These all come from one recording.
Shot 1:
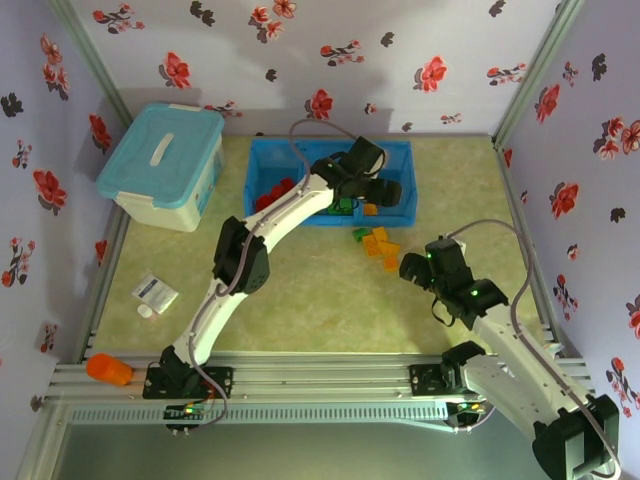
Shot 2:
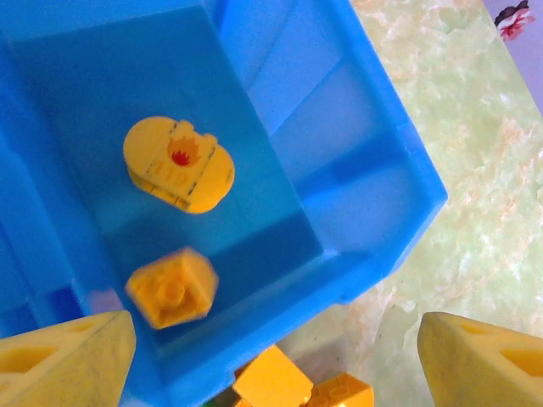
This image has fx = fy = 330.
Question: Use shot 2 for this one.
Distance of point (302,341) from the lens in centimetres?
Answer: Approx. 22.9 centimeters.

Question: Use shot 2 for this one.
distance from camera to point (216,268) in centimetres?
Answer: Approx. 21.6 centimeters.

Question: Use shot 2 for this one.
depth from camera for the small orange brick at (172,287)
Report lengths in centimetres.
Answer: Approx. 16.6 centimeters.

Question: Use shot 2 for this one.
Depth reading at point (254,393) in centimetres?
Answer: Approx. 18.2 centimeters.

